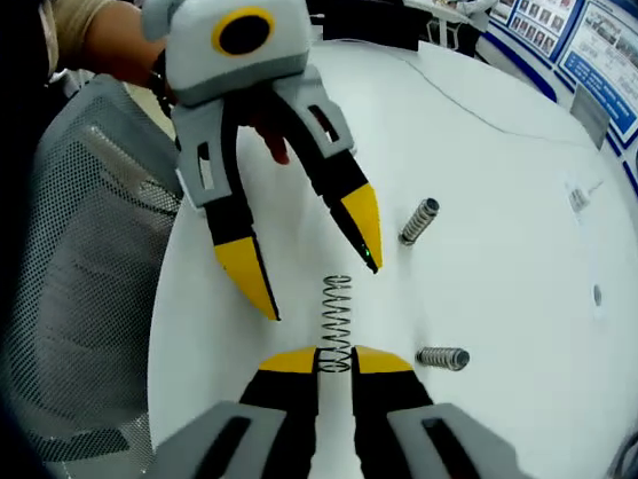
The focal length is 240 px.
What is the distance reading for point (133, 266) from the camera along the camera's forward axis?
0.625 ft

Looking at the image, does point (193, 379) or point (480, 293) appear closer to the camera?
point (193, 379)

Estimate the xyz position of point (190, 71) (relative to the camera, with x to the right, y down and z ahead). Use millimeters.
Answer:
(-61, -76, 79)

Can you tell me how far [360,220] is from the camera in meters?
0.125

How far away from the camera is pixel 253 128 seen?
0.856 ft

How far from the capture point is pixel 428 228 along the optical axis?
21.2 centimetres

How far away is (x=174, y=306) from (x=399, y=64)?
51.3 cm

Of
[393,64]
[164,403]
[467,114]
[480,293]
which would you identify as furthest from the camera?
[393,64]

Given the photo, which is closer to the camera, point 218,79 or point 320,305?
point 218,79

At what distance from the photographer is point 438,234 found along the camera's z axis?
0.689ft

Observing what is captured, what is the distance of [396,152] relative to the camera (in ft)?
0.822

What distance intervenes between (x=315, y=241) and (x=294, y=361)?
12.7 cm

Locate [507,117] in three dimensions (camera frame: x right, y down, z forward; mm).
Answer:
(364, -239, 318)

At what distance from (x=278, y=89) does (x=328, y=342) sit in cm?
17.3

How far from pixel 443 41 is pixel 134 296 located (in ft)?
7.452

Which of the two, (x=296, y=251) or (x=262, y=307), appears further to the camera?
(x=296, y=251)

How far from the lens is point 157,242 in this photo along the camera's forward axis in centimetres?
22.4

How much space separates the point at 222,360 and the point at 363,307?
12.0 centimetres

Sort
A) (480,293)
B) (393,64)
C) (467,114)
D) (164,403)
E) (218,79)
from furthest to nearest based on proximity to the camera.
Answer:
(393,64), (467,114), (480,293), (164,403), (218,79)

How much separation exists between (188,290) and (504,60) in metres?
3.626

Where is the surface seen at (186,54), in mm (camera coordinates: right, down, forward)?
(-59, -78, 69)

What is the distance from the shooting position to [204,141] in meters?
0.109

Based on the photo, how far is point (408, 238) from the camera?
19.6 centimetres
